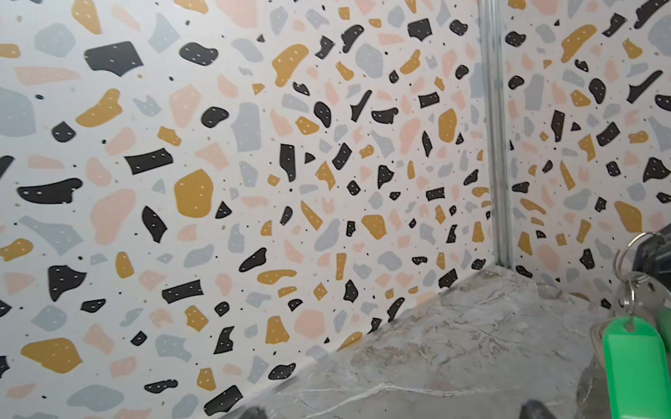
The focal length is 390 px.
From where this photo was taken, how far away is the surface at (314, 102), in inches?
Close to 26.2 inches.

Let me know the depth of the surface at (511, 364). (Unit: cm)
I'd say 59.1 centimeters.

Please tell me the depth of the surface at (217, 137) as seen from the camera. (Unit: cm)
Roughly 60.8 centimeters from the viewpoint.

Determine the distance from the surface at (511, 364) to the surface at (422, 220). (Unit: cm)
31.7 centimeters or so.

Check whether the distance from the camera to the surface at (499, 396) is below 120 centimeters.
Yes

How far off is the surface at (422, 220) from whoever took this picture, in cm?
Close to 80.7 centimeters.

